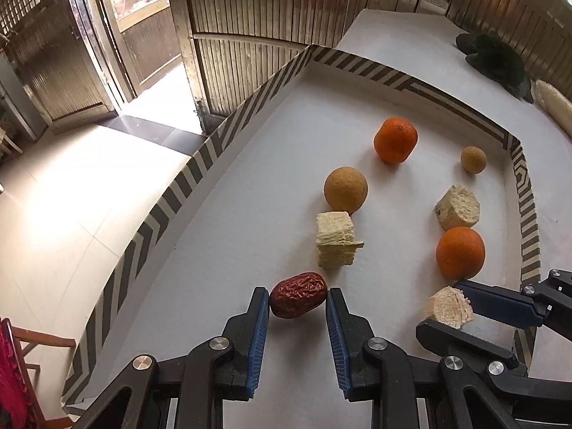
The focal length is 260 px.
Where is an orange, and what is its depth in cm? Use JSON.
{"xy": [395, 139], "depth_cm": 15.2}
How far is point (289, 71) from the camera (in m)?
0.180
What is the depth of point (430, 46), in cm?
30.1
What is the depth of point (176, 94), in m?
1.389
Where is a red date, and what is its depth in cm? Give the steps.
Position in the image: (300, 293)
Endpoints: (289, 278), (306, 312)
Size in pixels = sqrt((306 - 289)^2 + (312 - 278)^2) = 38 px
Physical size ≈ 1.8 cm
Depth = focal length * physical size / size in pixels = 260 * 1.8 / 38 = 12.3 cm
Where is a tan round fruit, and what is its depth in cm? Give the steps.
Position in the image: (346, 188)
Endpoints: (324, 185), (366, 194)
Size in pixels = sqrt((366 - 324)^2 + (194 - 185)^2) = 43 px
Physical size ≈ 2.5 cm
Depth = focal length * physical size / size in pixels = 260 * 2.5 / 43 = 15.1 cm
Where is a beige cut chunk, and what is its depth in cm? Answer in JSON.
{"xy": [457, 208], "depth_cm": 14.2}
